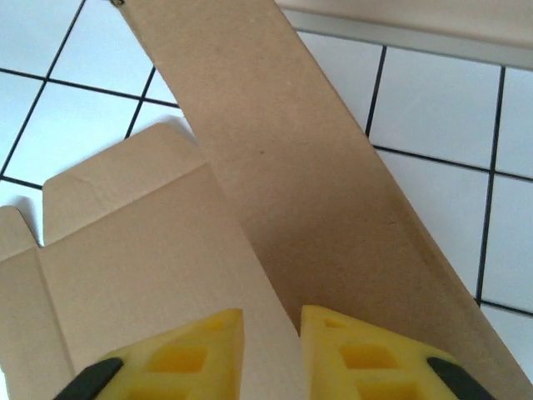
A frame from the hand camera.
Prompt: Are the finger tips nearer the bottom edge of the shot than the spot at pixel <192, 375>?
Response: no

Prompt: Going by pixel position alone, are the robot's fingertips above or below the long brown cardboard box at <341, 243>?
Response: below

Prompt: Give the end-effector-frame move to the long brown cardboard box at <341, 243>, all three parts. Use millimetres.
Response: right 21 mm, up 17 mm, forward 15 mm

